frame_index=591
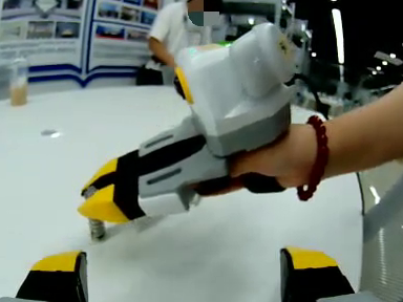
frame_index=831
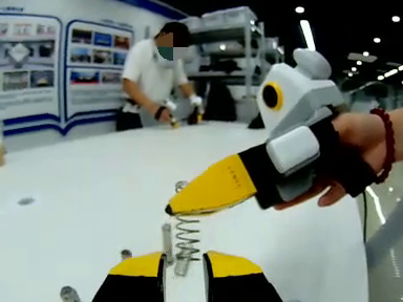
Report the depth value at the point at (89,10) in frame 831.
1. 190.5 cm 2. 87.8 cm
1
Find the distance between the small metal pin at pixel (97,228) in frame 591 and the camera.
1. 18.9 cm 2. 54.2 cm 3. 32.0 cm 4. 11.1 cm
1
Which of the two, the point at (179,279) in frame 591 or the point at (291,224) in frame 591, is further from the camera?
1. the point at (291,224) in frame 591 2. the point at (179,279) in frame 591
1
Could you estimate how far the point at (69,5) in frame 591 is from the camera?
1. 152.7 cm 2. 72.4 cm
1
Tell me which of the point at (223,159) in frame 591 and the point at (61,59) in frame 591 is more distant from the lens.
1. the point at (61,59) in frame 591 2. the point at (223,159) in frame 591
1
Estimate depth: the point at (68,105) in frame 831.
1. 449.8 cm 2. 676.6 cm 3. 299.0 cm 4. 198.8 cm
4
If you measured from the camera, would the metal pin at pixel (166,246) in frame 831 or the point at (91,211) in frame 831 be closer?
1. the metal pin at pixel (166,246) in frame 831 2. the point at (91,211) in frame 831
1
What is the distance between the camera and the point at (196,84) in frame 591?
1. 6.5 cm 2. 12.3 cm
2
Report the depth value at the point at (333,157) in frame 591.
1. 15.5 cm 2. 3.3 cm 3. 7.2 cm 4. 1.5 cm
1
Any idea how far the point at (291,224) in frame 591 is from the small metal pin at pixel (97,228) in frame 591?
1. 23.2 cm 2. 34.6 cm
1
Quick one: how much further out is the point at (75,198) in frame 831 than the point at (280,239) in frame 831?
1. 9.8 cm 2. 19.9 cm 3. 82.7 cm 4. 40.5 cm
1
